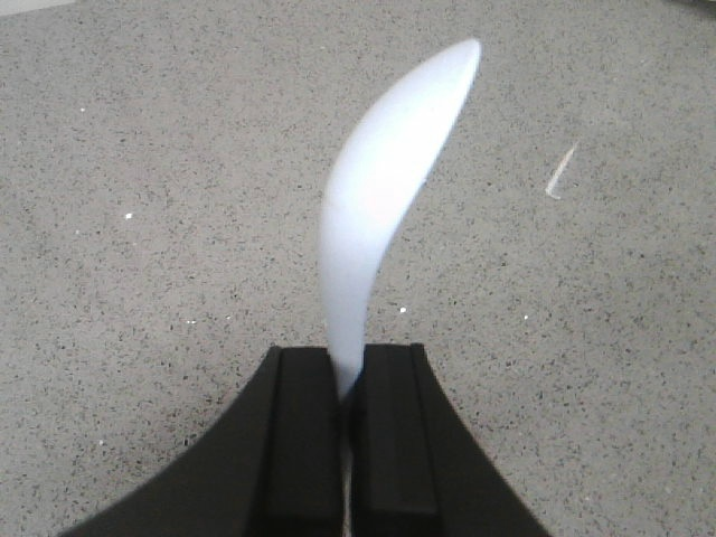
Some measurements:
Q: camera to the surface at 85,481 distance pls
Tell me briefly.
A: Roughly 12.8 inches.
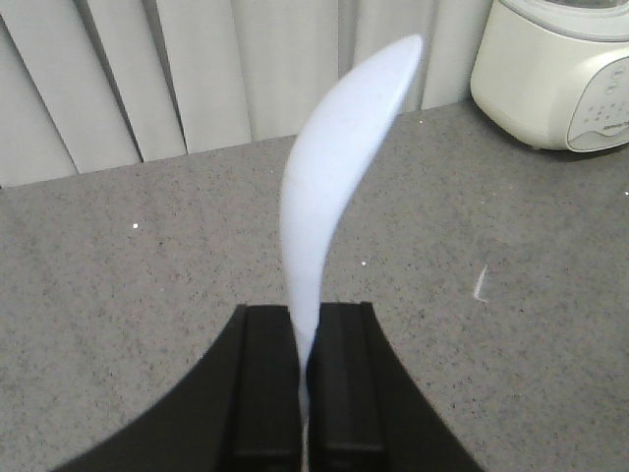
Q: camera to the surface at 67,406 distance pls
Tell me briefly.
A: Roughly 16.6 inches.
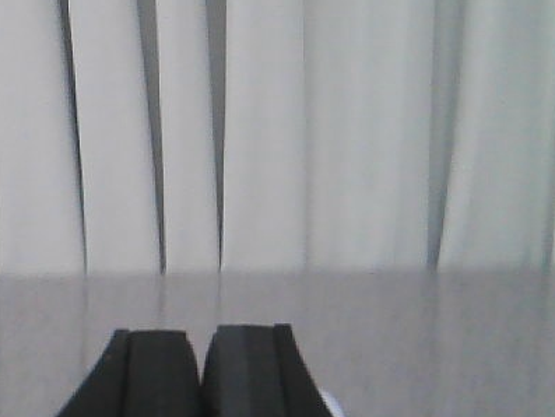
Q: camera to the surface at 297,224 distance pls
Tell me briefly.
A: Roughly 29.3 inches.
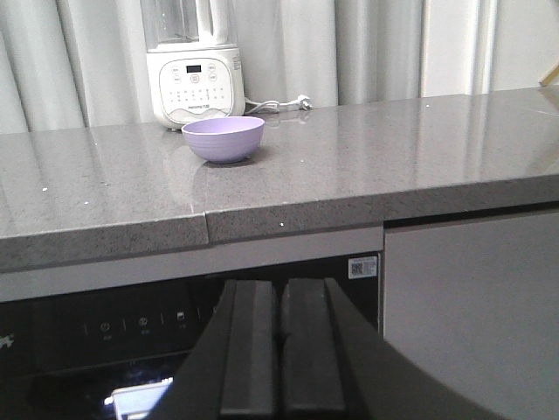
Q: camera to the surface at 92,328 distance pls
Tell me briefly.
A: Roughly 22.2 inches.
